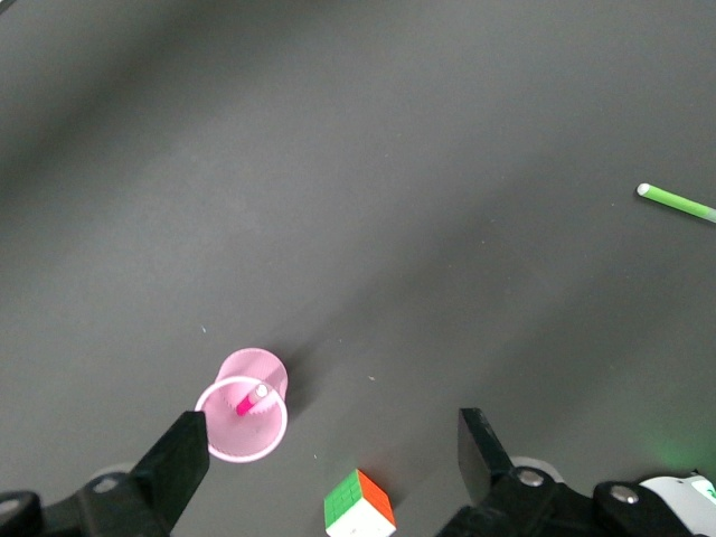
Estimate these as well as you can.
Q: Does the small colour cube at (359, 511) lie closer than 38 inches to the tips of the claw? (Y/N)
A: Y
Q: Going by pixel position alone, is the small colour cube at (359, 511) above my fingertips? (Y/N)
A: N
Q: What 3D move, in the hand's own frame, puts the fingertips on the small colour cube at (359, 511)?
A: right by 0.3 inches, then down by 9.5 inches, then forward by 12.3 inches
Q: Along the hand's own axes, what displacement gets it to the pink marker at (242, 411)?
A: left by 5.1 inches, then down by 5.1 inches, then forward by 13.2 inches
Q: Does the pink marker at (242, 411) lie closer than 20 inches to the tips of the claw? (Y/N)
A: Y
